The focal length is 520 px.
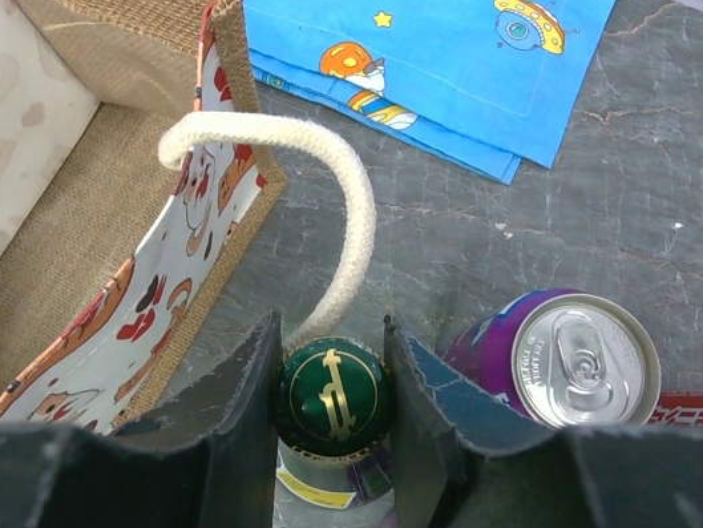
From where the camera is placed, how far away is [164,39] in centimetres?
21.7

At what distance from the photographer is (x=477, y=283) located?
0.31 meters

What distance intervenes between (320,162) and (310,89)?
49 millimetres

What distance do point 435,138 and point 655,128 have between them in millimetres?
145

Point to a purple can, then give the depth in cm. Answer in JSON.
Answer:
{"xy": [581, 358], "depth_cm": 18.5}

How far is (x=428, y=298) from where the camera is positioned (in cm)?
30.5

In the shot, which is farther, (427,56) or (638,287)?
(427,56)

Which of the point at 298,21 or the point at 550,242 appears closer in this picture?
the point at 550,242

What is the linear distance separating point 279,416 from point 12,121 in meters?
0.24

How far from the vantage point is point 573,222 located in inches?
12.57

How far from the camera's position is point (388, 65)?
334 mm

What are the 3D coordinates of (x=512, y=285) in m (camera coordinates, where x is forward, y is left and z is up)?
(0.308, -0.095, -0.013)

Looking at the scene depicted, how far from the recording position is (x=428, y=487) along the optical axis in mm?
74

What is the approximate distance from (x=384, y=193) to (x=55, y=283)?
0.20m

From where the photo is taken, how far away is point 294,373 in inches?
4.74

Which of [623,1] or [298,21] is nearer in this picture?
[298,21]

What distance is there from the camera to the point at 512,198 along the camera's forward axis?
32.2 centimetres

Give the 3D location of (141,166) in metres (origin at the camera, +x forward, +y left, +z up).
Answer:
(0.318, 0.130, 0.060)
